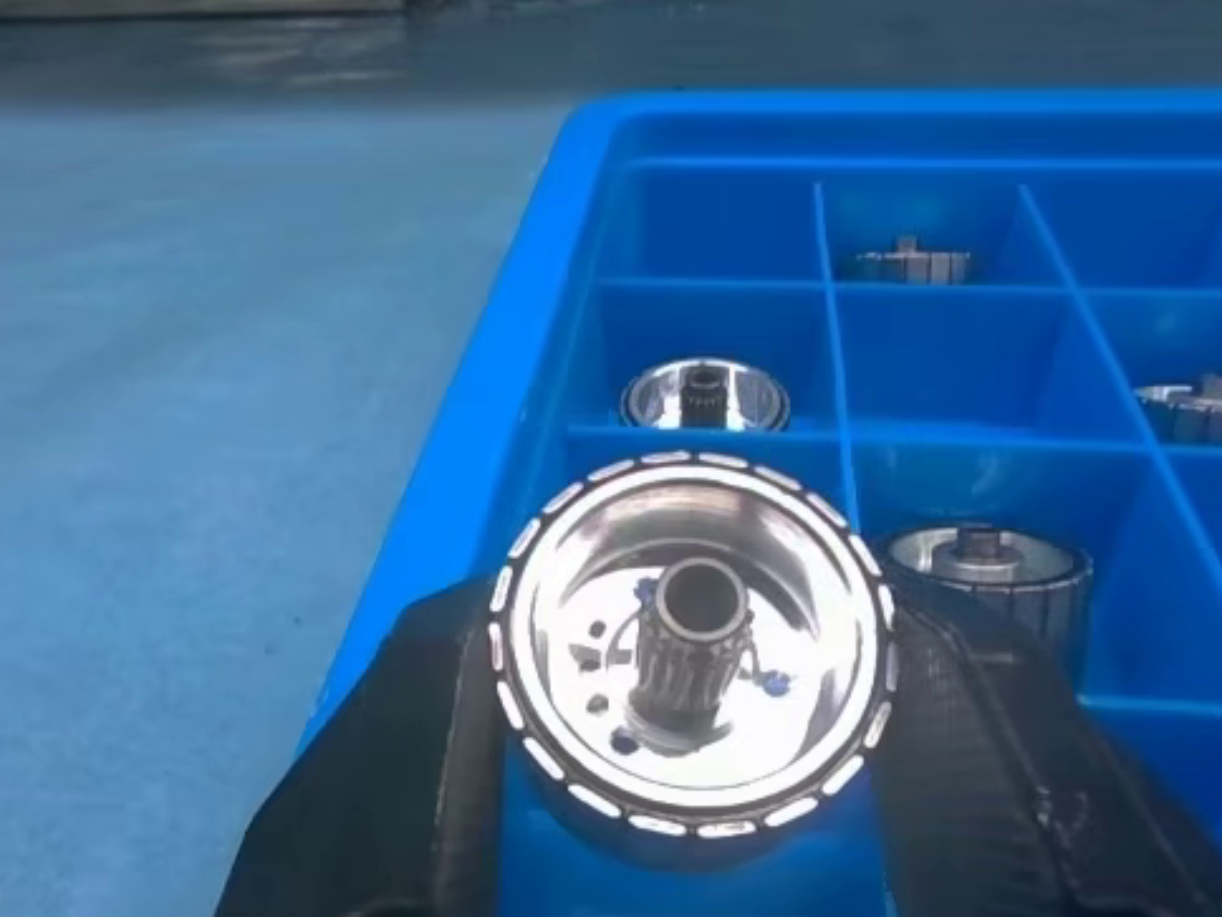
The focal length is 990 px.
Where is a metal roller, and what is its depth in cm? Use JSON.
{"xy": [695, 615], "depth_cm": 8.7}
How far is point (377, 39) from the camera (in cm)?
56.1
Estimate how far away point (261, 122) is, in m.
0.465
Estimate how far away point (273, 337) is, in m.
0.302
